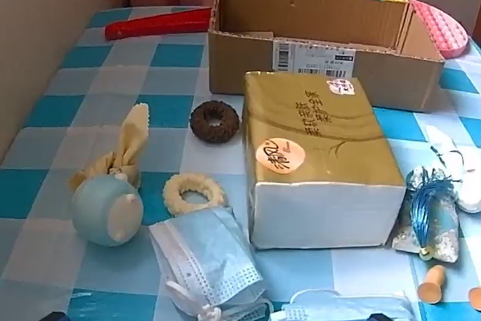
If you stood where the camera is, facing the same way, which way, left or right, would you turn your head to look straight at the round blue toy? left
A box must be placed so both the cream hair scrunchie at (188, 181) and the round blue toy are to its right in the image. Which one should it sit just beside, the round blue toy or the cream hair scrunchie? the round blue toy
Does the brown cardboard box at (330, 33) come before or after the image centre in a left-to-right scan? after
